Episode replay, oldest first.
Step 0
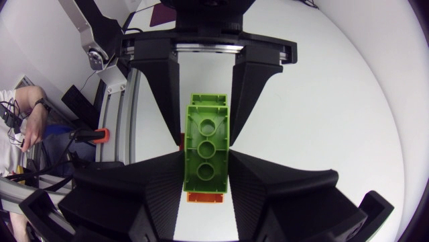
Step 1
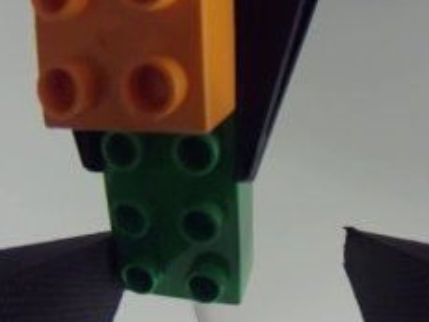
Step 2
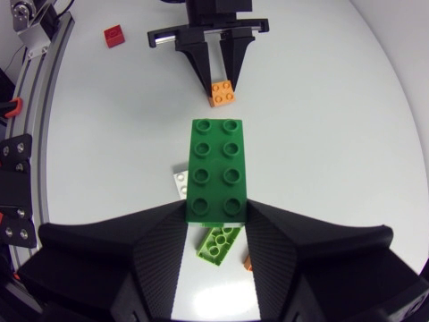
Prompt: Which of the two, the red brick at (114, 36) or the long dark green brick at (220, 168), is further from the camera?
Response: The red brick is more distant.

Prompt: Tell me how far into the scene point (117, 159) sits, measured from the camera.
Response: Depth: 25.1 cm.

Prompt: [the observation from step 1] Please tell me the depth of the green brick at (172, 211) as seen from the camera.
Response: It's 9.1 cm away.

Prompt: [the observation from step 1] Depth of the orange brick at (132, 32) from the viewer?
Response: Depth: 6.2 cm.

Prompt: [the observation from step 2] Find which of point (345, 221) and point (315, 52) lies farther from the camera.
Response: Point (315, 52), I'd say.

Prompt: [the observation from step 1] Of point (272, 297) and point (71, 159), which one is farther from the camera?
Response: The more distant is point (272, 297).

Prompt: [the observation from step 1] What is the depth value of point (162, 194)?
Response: That's 9.0 cm.

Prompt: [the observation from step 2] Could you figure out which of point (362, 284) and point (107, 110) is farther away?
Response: point (107, 110)

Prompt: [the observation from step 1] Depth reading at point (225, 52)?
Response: About 7.2 cm.

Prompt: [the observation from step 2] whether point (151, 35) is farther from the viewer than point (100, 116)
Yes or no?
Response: no

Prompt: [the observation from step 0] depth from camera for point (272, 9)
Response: Roughly 49.6 cm.

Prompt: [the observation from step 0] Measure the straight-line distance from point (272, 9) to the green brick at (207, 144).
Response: Around 66.0 cm.

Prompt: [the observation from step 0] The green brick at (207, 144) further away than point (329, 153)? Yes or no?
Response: no

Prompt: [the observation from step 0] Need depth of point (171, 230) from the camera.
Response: About 6.7 cm from the camera.

